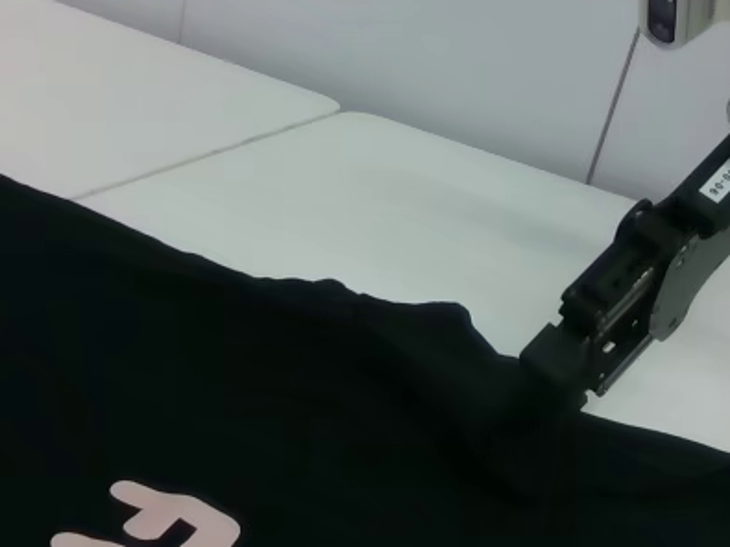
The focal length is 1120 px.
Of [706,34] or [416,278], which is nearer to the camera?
[416,278]

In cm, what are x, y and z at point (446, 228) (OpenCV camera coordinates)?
(5.1, -2.9, 71.3)

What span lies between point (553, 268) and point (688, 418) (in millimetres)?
170

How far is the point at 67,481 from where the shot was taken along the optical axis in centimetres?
36.8

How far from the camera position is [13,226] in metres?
0.532

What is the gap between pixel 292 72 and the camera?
0.960 metres

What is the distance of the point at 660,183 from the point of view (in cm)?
88.3

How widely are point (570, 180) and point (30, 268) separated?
507 millimetres

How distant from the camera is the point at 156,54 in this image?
0.931m

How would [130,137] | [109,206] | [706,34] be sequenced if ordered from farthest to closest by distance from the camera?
[706,34] → [130,137] → [109,206]

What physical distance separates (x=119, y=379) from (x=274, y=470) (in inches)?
2.97

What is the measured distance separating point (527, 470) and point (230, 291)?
0.164 m

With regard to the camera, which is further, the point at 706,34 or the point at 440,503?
the point at 706,34

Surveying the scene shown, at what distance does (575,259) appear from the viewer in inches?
28.10

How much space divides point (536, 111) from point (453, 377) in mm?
462

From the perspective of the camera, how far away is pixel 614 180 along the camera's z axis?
2.934 feet

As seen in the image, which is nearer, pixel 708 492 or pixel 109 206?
pixel 708 492

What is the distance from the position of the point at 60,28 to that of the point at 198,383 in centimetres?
57.7

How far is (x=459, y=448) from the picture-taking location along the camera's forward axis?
1.463ft

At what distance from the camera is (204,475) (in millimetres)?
389

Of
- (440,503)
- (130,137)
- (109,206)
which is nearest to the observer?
(440,503)

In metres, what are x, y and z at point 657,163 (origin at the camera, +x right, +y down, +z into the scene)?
(0.225, -0.085, 0.879)

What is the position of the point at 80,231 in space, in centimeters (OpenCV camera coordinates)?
(-13.8, -2.0, 54.2)
